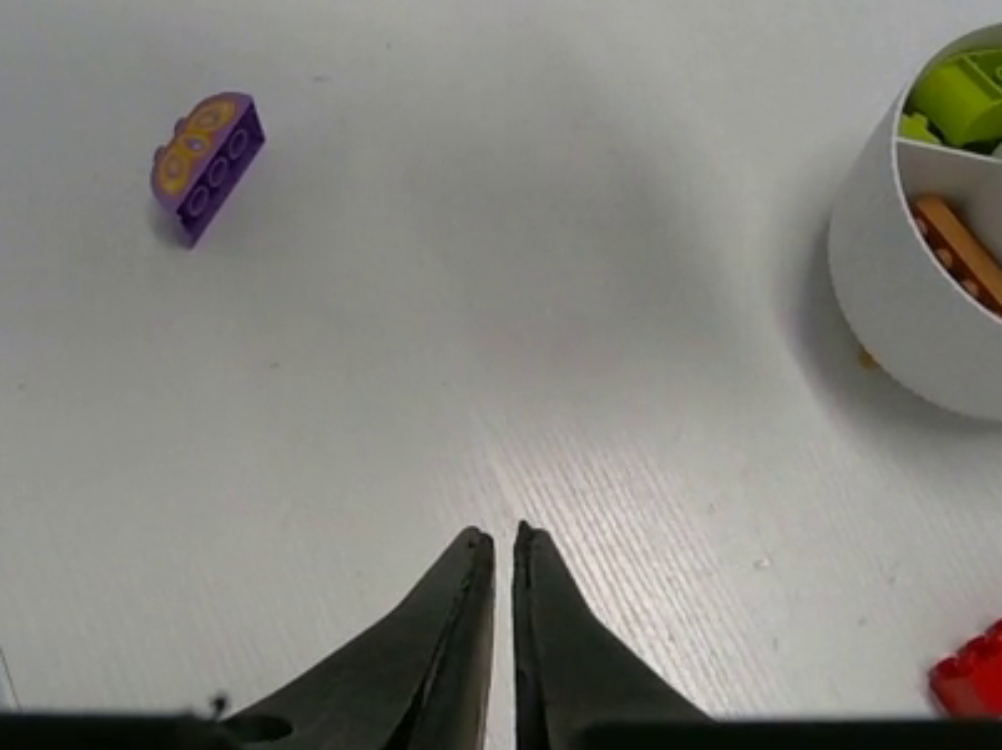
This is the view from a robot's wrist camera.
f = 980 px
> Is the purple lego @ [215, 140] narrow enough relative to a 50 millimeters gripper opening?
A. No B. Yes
B
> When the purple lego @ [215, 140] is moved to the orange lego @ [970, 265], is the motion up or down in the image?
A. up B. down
B
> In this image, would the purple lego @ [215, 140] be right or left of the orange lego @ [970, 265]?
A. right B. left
B
